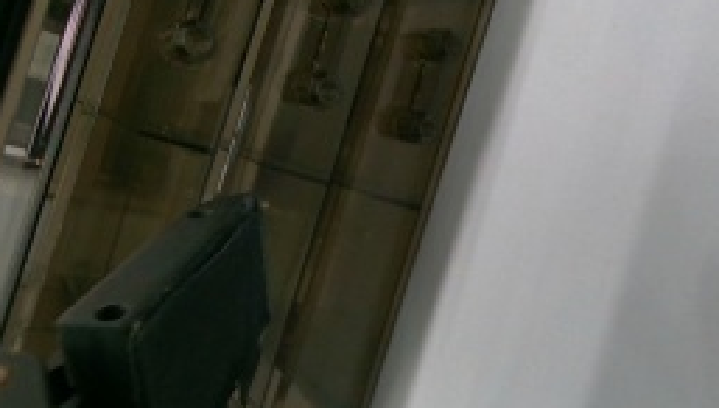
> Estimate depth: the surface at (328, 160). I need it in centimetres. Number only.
17.3
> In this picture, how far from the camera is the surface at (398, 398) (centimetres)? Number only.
19.2
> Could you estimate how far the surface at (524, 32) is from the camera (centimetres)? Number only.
17.8
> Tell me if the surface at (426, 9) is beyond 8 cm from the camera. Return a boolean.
true
